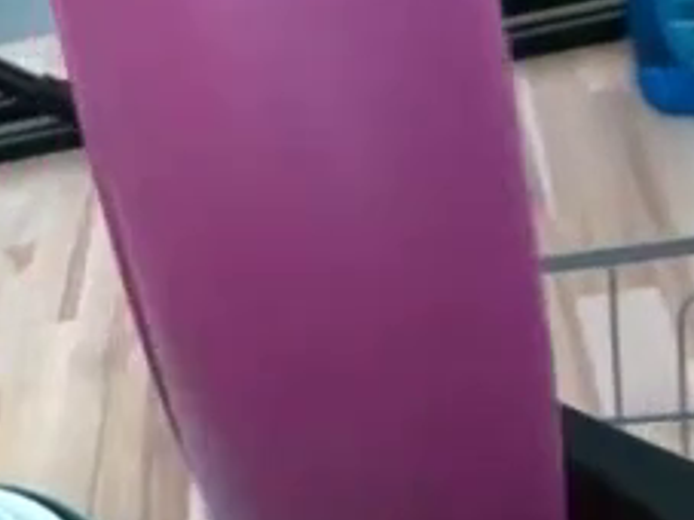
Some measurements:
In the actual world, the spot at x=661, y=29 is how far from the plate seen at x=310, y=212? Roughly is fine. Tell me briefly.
Just about 24 inches.
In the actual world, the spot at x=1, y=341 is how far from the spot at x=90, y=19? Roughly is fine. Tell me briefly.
Just about 25 inches.
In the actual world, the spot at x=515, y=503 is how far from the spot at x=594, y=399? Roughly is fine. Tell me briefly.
Just about 19 inches.
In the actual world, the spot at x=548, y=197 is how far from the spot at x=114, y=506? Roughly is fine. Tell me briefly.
Just about 13 inches.
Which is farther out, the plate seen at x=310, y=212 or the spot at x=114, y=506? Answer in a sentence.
That would be the spot at x=114, y=506.
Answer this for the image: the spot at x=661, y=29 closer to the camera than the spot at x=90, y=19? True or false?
false
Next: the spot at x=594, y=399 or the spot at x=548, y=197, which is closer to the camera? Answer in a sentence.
The spot at x=594, y=399 is nearer the lens.
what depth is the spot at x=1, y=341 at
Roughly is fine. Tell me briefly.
Maybe 25 inches.
